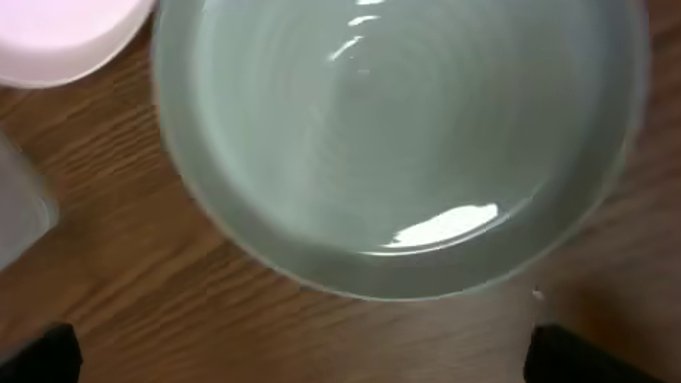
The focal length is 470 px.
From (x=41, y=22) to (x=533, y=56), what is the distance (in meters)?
0.23

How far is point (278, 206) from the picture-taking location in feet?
0.78

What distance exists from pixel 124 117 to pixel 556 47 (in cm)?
20.4

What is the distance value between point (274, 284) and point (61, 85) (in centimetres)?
15.9

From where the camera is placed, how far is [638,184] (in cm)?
19.5

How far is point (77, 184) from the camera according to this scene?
26.6cm

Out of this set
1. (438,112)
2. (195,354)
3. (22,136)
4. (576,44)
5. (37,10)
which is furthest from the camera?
(195,354)

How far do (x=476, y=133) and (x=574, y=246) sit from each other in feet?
0.21

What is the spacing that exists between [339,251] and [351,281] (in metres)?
0.02

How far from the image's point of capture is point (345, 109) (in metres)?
0.21

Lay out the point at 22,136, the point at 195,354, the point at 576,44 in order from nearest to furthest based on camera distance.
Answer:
the point at 576,44
the point at 22,136
the point at 195,354

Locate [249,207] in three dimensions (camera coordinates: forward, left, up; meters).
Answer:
(0.244, 0.048, -0.008)

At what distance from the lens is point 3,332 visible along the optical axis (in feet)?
1.14

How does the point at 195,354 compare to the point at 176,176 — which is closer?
the point at 176,176

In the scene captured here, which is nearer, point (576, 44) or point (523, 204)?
point (576, 44)

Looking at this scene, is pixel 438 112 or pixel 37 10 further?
pixel 37 10

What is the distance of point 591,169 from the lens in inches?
7.75

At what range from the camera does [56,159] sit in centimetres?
26.2

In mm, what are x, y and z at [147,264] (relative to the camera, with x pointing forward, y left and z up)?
(278, 117, -44)

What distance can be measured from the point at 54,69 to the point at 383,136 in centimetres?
17.3

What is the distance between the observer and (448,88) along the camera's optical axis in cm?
19.7

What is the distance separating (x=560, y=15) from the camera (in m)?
0.18

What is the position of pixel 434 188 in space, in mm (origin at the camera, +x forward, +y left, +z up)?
(215, -41, 1)
